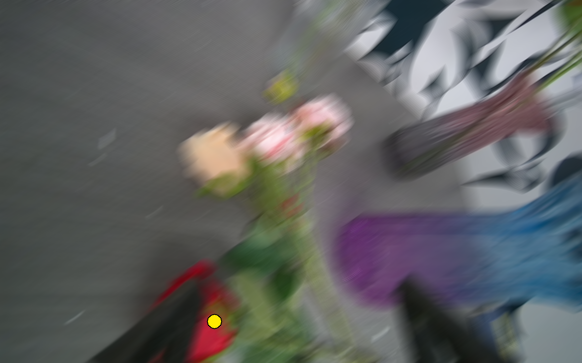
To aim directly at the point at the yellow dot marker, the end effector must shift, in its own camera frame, down.
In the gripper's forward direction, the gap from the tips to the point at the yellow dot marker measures 20 mm.
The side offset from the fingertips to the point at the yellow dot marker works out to 56 mm to the left.
